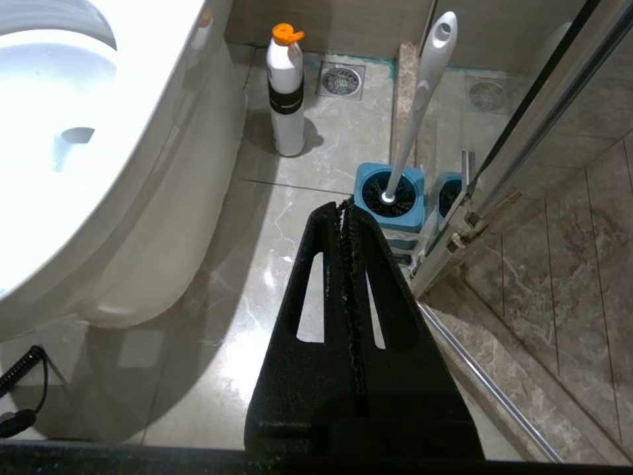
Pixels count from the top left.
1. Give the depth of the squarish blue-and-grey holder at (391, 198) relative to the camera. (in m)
Its depth is about 0.614 m.
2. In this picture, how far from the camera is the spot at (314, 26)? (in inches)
Its depth is about 34.8 in.
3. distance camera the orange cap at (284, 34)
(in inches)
I'd say 23.4 in.
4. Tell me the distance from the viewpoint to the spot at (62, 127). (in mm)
It's about 576 mm away.
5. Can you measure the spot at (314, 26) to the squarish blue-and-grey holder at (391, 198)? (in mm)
486 mm or so.
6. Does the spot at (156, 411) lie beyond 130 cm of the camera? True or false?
false
